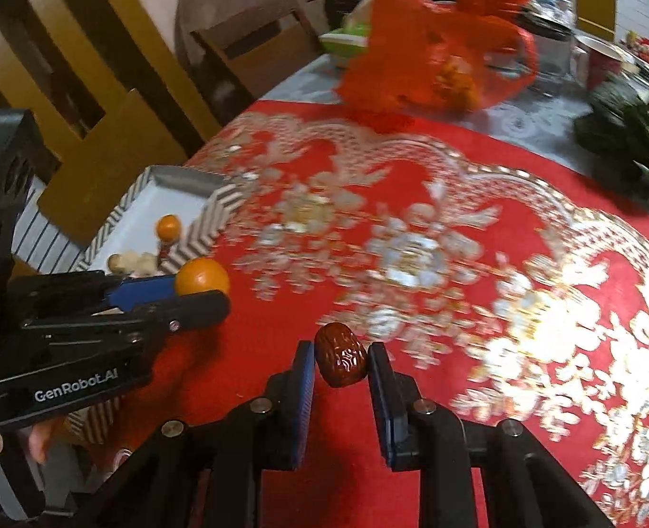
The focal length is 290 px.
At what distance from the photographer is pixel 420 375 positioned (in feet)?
0.55

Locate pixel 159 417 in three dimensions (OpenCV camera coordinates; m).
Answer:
(-0.150, 0.136, 0.205)

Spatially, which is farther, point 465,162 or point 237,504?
point 465,162

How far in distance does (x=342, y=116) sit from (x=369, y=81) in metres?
0.06

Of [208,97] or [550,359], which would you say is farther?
[208,97]

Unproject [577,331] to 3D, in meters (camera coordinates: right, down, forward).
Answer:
(0.172, 0.045, 0.139)

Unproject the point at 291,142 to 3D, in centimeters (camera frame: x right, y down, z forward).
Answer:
(-4.1, -14.8, 33.4)

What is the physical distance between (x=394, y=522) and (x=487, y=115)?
400mm

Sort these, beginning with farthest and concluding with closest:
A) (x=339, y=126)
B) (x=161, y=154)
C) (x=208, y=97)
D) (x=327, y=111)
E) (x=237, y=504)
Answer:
(x=208, y=97), (x=161, y=154), (x=327, y=111), (x=339, y=126), (x=237, y=504)

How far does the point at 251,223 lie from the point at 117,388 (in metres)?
0.22

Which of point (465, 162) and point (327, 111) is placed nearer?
point (465, 162)

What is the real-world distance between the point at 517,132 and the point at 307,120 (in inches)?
10.32

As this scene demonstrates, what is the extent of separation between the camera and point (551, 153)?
0.22 metres

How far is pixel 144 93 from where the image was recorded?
58.8 cm

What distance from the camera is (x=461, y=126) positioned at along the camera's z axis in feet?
0.87

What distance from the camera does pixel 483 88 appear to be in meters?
0.26

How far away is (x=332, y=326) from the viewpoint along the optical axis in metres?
0.12

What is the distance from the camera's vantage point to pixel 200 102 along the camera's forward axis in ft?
2.44

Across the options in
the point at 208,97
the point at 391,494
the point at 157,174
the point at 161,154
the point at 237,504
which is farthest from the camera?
the point at 208,97

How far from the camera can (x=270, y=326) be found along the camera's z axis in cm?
21.8

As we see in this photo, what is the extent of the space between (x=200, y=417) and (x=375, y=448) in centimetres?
13.8

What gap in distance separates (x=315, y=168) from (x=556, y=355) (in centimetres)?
27.3

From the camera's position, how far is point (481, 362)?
157 millimetres
